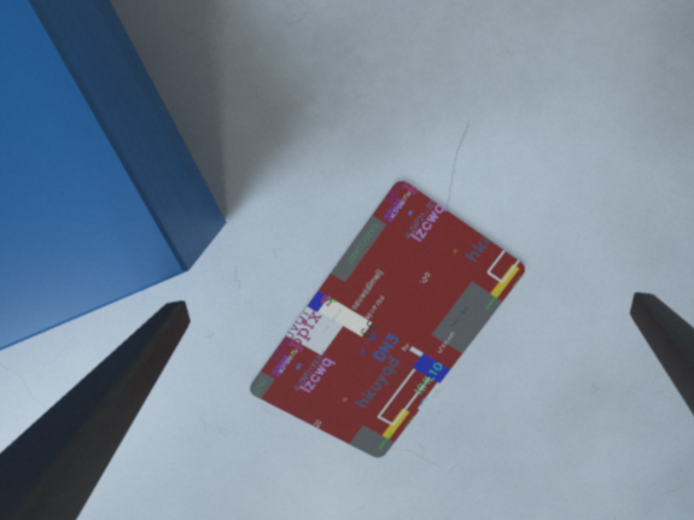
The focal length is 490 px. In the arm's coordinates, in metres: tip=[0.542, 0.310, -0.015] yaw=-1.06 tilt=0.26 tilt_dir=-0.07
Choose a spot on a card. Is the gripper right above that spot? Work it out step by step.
Card: at (388, 322)
Going straight down, the gripper lands at: (387, 246)
Offset right in the image ≈ -0.001 m
Offset up in the image ≈ -0.026 m
Image right, in the arm's axes = (cos(yaw), sin(yaw)) = (cos(-1.06), sin(-1.06)) = (0.489, -0.872)
Image up, in the arm's axes = (-sin(yaw), cos(yaw)) = (0.872, 0.489)
Move = offset right × image right + offset up × image up = -0.001 × (0.489, -0.872) + (-0.026) × (0.872, 0.489) = (-0.023, -0.012) m
Goal = tip + move = (0.542, 0.310) + (-0.023, -0.012) = (0.519, 0.298) m
Length of the move = √((-0.023)² + (-0.012)²) = 0.026 m
Lined up (within 0.02 m)? 0.026 ≥ 0.02, so no
